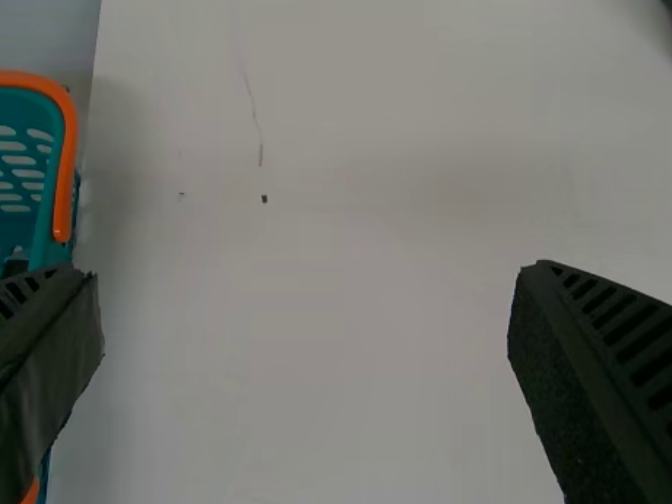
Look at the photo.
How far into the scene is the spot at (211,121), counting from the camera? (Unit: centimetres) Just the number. 42.6
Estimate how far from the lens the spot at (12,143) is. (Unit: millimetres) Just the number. 428
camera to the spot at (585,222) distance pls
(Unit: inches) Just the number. 16.4
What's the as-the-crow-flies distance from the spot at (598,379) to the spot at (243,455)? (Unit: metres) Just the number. 0.299
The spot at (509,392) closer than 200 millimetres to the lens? nope
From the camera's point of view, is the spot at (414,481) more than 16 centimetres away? yep
